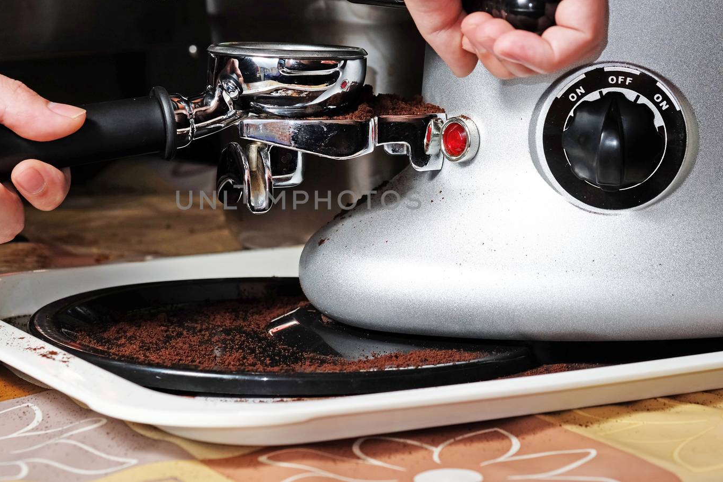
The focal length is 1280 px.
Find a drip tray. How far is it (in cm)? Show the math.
Position in the image: (254, 343)
Edge pixels: (32, 319), (530, 367)
Size in pixels = √((530 − 32)² + (367 − 319)²) = 500 px
True size ≈ 21.5 cm
Depth = focal length × true size / size in pixels = 1280 × 21.5 / 500 = 55.0 cm
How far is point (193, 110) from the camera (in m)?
0.534
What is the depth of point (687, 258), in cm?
53.1
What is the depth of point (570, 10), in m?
0.470
